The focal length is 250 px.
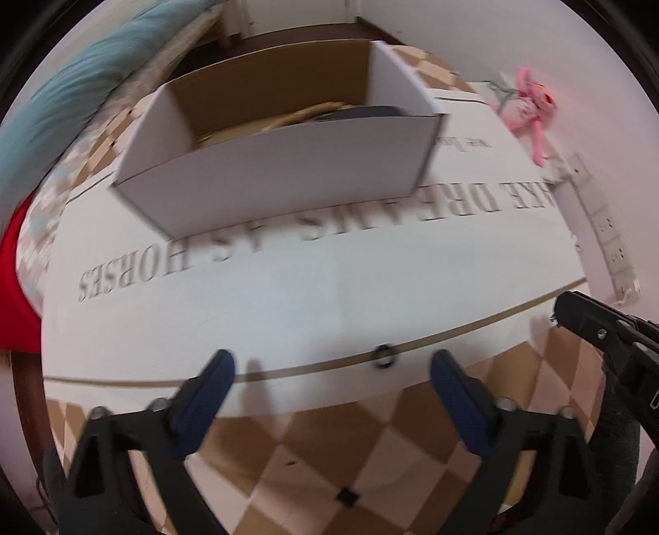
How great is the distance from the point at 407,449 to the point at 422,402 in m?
0.029

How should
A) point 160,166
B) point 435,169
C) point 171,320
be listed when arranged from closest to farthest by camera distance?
point 160,166 < point 171,320 < point 435,169

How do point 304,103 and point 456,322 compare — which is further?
point 304,103

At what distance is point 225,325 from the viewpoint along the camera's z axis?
138 mm

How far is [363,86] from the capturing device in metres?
0.175

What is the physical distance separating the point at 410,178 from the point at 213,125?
0.180m

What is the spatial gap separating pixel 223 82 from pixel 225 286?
0.166m

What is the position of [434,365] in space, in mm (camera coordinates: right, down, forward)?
(46, 38, 102)

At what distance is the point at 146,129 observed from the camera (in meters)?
0.112

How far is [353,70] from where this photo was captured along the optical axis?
0.158 m

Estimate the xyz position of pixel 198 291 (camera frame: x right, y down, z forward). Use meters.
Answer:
(-0.084, 0.007, 0.145)

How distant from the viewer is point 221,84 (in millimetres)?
146

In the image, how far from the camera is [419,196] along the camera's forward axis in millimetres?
162

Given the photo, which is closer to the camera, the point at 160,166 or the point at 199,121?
the point at 160,166

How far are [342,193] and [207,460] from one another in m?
0.187

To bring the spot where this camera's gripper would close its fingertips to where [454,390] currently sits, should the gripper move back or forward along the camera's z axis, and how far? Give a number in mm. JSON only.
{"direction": "back", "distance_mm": 49}

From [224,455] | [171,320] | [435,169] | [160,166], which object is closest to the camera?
[160,166]

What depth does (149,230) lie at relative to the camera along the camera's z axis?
161mm

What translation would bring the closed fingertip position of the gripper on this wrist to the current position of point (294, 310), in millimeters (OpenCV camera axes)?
(-21, -17, 10)

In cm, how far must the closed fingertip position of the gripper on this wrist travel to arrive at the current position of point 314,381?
2.2

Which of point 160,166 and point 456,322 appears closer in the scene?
point 160,166

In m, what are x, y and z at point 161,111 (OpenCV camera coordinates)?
(-0.129, -0.128, 0.127)

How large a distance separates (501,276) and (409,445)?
0.122m

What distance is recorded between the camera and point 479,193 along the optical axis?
16.3cm

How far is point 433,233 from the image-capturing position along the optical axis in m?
0.153

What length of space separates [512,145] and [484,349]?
215 millimetres

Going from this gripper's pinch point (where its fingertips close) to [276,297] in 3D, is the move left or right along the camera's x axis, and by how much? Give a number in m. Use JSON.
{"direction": "left", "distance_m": 0.031}
